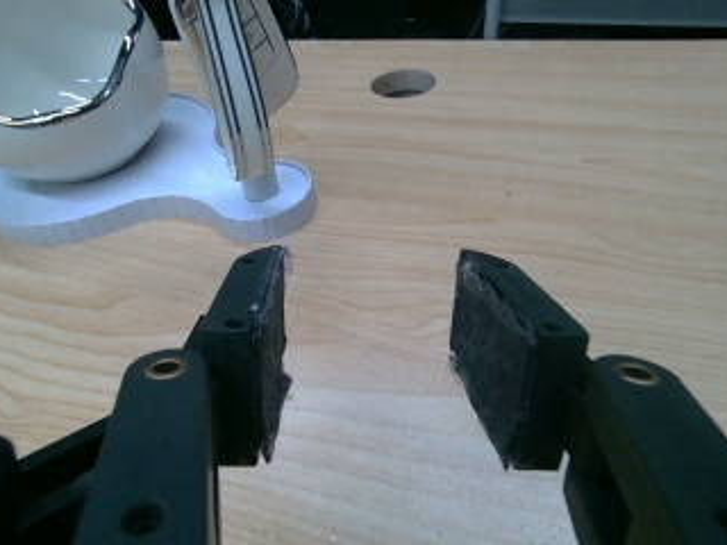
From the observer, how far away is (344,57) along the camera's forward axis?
429mm

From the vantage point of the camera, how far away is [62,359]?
0.710ft

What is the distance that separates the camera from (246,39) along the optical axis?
0.184 meters

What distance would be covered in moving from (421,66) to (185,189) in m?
0.223

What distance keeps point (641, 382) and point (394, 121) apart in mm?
297

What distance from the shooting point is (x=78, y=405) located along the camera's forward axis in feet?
0.653

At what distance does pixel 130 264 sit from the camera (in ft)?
0.853

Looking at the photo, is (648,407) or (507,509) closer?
(648,407)

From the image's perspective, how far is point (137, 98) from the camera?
0.900 feet

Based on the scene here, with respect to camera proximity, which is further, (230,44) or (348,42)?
(348,42)

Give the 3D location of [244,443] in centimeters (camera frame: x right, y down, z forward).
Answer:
(-1.9, 2.7, 7.7)

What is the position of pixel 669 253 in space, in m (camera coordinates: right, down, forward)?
(0.137, -0.009, 0.231)

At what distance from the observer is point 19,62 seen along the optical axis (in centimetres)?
30.1

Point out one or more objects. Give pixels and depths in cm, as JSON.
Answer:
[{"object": "bowl", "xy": [42, 94], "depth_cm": 31.5}]

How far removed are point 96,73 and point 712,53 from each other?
0.430m

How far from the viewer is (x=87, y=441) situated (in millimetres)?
64

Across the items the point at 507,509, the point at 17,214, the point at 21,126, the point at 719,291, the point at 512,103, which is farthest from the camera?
the point at 512,103

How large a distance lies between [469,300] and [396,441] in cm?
9.6
